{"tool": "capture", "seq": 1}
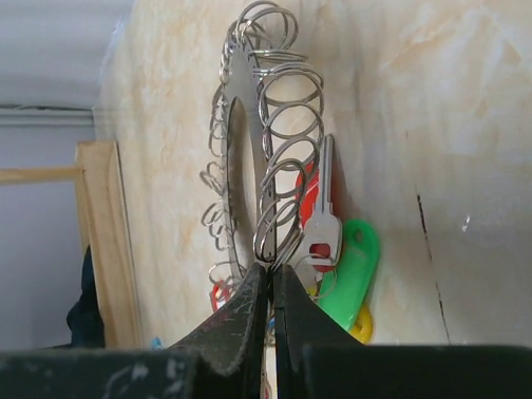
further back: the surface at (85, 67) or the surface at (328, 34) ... surface at (85, 67)
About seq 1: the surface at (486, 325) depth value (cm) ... 11.2
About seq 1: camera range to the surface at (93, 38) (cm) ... 57.0
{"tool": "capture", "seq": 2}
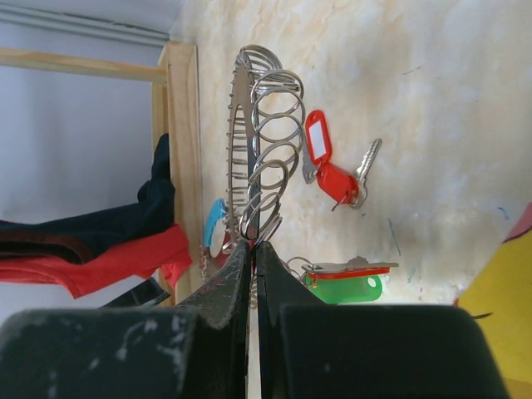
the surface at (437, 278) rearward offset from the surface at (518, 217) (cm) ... 3.6
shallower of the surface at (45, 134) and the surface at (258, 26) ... surface at (258, 26)
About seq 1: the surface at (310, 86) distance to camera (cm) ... 18.0
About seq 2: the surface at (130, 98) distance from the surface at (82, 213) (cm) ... 31.6
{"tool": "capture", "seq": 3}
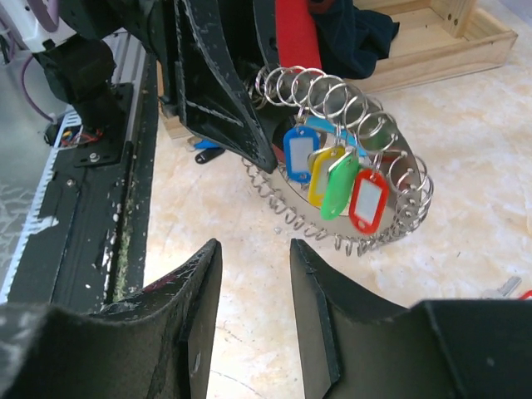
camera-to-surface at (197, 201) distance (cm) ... 43.8
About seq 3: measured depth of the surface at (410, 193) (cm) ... 18.2
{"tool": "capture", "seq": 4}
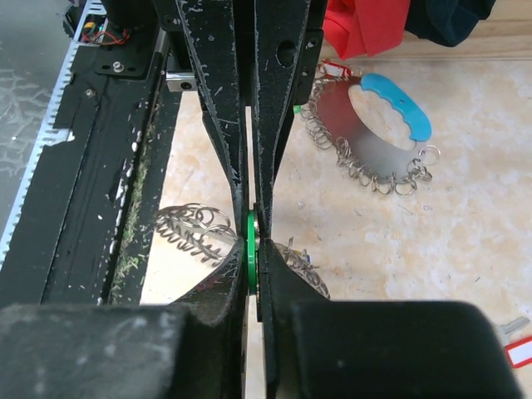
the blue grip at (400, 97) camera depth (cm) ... 41.9
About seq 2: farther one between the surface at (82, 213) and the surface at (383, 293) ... surface at (82, 213)
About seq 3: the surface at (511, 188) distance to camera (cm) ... 40.6
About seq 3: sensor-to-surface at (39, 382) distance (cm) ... 3.4
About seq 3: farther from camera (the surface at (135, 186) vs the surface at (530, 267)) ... surface at (135, 186)
